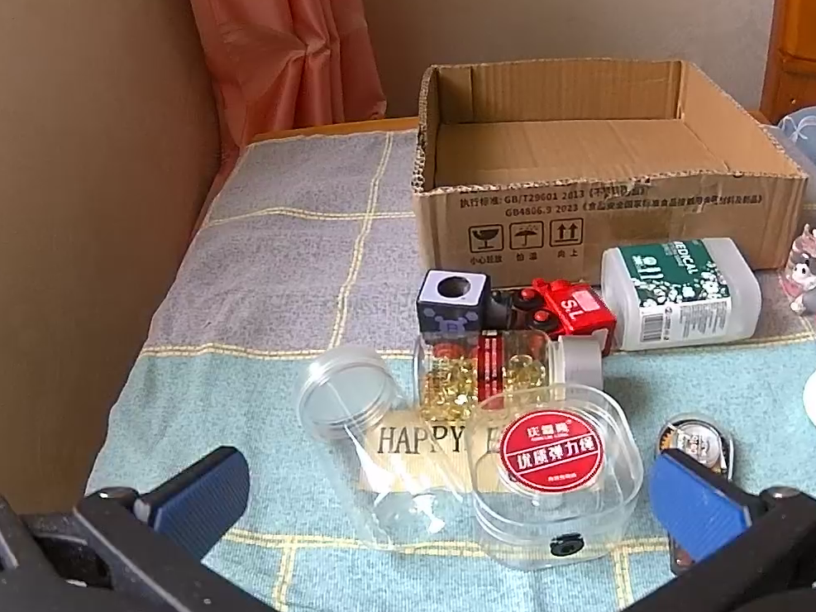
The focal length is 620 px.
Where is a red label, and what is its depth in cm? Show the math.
Position in the image: (551, 451)
Opposite edges: (500, 451), (602, 451)
Size in the image = 602 − 500 = 102 px
Physical size ≈ 4.4 cm
Distance = focal length × physical size / size in the image = 620 × 4.4 / 102 = 26.7 cm
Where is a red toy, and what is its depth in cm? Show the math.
Position in the image: (556, 306)
Opposite edges: (517, 292), (615, 326)
Size in the image = √((615 − 517)² + (326 − 292)²) = 104 px
Physical size ≈ 5.9 cm
Distance = focal length × physical size / size in the image = 620 × 5.9 / 104 = 35.2 cm
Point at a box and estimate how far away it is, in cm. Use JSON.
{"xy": [542, 164], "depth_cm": 49.5}
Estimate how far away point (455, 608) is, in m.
0.243
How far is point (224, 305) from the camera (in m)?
0.397
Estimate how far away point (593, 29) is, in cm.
101.5
